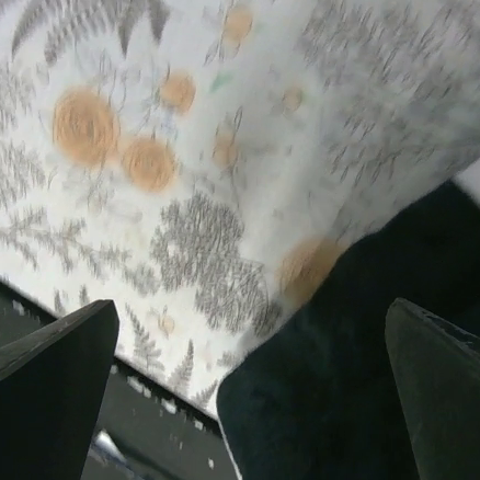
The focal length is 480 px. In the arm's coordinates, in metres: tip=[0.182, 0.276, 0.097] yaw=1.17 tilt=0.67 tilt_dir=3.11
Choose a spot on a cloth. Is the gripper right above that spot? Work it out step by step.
Cloth: pixel (149, 138)
Where the gripper would land: (303, 240)
Error right in the image ≈ -0.081 m
Error up in the image ≈ 0.049 m
Image right, in the arm's axes = (cos(yaw), sin(yaw)) = (cos(1.17), sin(1.17)) = (0.390, 0.921)
Image up, in the arm's axes = (-sin(yaw), cos(yaw)) = (-0.921, 0.390)
Move = error right × image right + error up × image up = -0.081 × (0.390, 0.921) + 0.049 × (-0.921, 0.390) = (-0.077, -0.055) m
Target = tip + move = (0.182, 0.276) + (-0.077, -0.055) = (0.105, 0.221) m
Length of the move = √((-0.077)² + (-0.055)²) = 0.095 m
Lined up (within 0.02 m)? 0.095 ≥ 0.02, so no
